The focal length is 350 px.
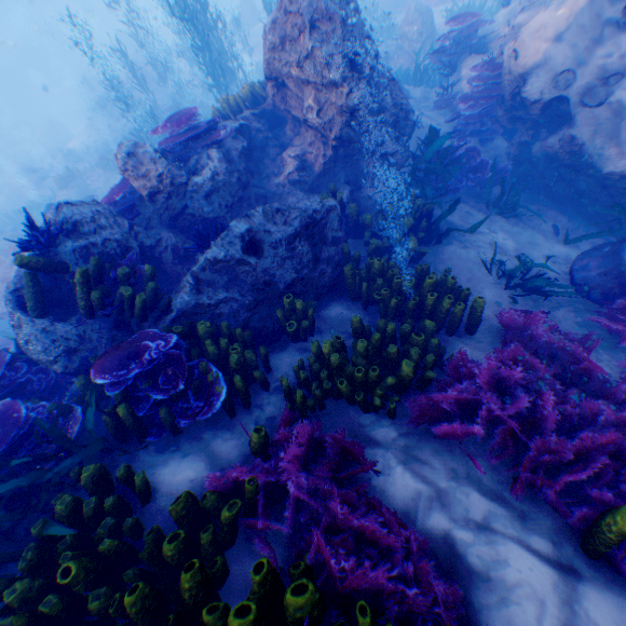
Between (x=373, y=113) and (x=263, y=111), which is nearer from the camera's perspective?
(x=373, y=113)

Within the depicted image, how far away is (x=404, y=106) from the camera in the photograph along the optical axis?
7141mm

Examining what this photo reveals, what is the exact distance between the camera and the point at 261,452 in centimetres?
349

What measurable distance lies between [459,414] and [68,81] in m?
63.3

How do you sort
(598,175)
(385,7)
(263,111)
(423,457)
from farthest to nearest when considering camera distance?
(385,7) > (263,111) > (598,175) > (423,457)

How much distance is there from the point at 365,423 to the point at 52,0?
7875 centimetres

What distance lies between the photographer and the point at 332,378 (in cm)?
423

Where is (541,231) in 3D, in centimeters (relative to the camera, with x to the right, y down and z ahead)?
(499, -177, 744)

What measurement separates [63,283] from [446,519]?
552cm

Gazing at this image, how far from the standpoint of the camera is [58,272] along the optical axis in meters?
4.67

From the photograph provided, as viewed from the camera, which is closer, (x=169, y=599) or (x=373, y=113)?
(x=169, y=599)

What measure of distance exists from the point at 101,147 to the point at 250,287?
24.4 metres

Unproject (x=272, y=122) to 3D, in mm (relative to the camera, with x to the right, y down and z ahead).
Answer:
(-956, -4564, 8437)

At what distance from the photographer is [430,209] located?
6.74 meters

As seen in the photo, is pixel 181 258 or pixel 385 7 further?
pixel 385 7

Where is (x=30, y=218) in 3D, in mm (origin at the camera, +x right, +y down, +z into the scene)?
(-3652, -1218, 4621)

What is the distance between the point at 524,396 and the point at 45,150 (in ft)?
133

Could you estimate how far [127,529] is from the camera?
2.97m

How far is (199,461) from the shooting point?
3754mm

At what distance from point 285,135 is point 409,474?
7.67m

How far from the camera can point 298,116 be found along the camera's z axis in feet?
25.2

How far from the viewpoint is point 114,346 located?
13.7 ft

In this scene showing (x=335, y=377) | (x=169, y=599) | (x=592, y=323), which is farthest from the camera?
(x=592, y=323)
